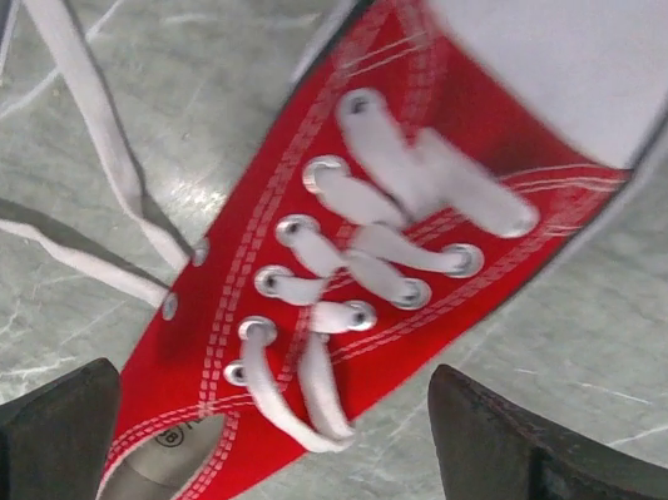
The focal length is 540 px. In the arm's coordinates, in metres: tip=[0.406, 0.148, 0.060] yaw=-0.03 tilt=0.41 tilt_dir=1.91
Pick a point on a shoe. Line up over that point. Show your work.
Shoe: at (481, 118)
Where the gripper would land: (276, 355)
Error right in the picture ~ 0.046 m
Error up in the picture ~ 0.065 m
Picture right, in the arm's axes = (cos(yaw), sin(yaw)) = (cos(-0.03), sin(-0.03)) = (1.000, -0.030)
Picture up, in the arm's axes = (-sin(yaw), cos(yaw)) = (0.030, 1.000)
Move = error right * picture right + error up * picture up = 0.046 * (1.000, -0.030) + 0.065 * (0.030, 1.000) = (0.048, 0.064) m
Target = tip + move = (0.406, 0.148) + (0.048, 0.064) = (0.454, 0.212) m
Distance to move = sqrt(0.048**2 + 0.064**2) = 0.080 m
Lined up already (within 0.02 m)? 0.080 >= 0.02, so no
